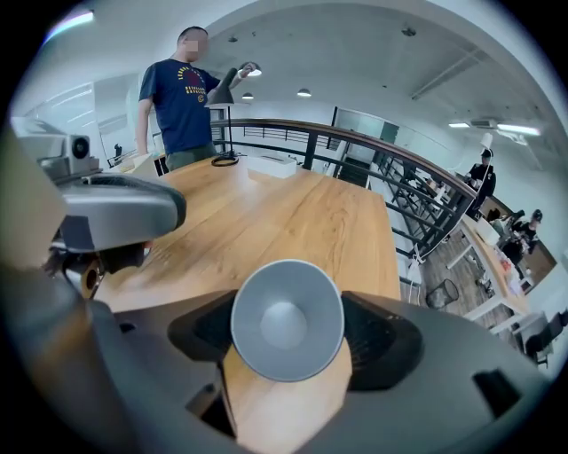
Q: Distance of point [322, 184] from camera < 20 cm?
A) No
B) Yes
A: A
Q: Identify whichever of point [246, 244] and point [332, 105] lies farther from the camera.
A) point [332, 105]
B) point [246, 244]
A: A
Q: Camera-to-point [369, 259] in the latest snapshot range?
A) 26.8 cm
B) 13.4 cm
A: A
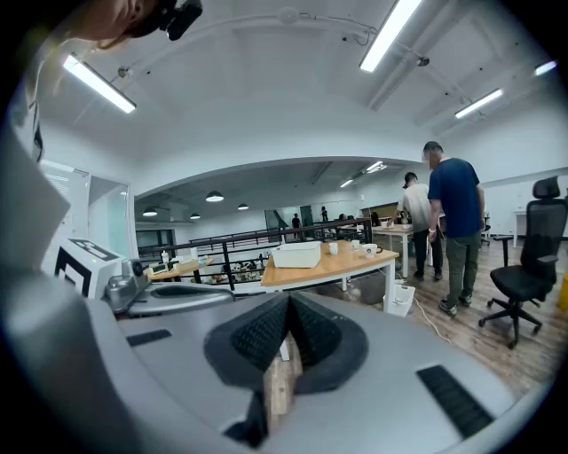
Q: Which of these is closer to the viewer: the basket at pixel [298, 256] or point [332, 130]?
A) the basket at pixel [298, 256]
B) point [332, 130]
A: A
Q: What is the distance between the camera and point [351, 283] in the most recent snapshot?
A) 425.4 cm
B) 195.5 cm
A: B
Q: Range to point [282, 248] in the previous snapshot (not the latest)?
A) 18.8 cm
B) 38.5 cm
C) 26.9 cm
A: C
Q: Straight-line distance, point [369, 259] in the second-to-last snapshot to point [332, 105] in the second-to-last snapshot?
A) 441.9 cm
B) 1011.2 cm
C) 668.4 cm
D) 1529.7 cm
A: C
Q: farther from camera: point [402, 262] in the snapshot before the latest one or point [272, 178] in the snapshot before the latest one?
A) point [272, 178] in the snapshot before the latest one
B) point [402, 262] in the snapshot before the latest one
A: B
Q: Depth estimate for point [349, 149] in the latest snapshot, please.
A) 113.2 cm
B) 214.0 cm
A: B
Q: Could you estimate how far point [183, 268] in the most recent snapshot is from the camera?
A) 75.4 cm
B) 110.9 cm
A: B
